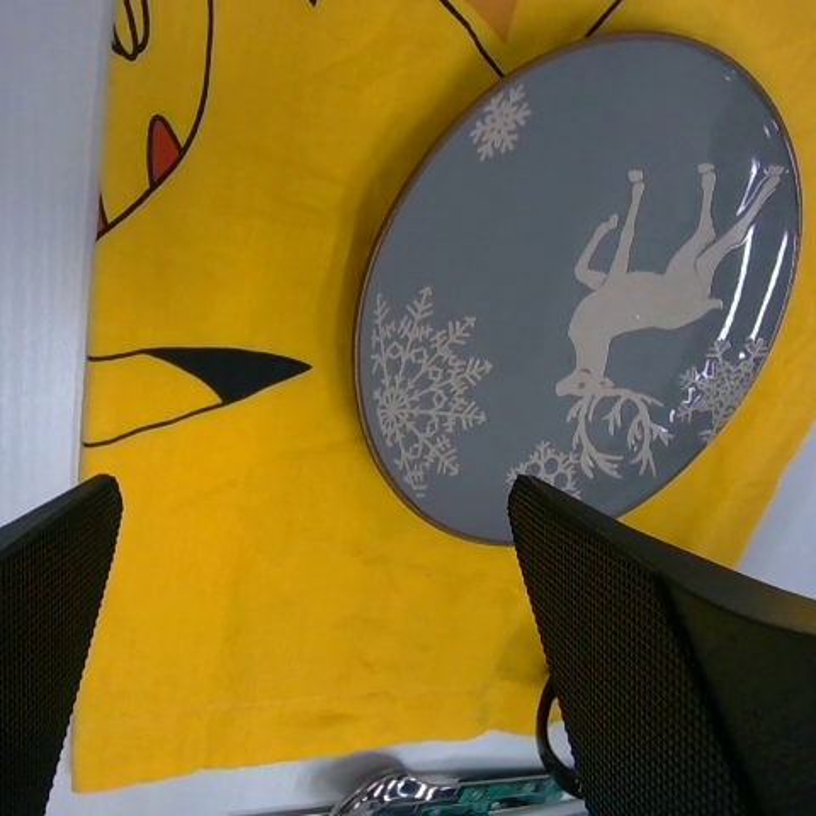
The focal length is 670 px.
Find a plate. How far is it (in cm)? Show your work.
Position in the image: (582, 271)
Endpoints: (425, 516), (730, 59)
Apparent span = √((730 - 425)² + (516 - 59)²) = 549 px
True span ≈ 21.1 cm
Distance = focal length × true span / apparent span = 670 × 21.1 / 549 = 25.8 cm
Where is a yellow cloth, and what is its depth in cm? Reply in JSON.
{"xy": [289, 619], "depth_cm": 30.8}
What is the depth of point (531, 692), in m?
0.39
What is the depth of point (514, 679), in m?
0.38
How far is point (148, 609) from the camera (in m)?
0.28
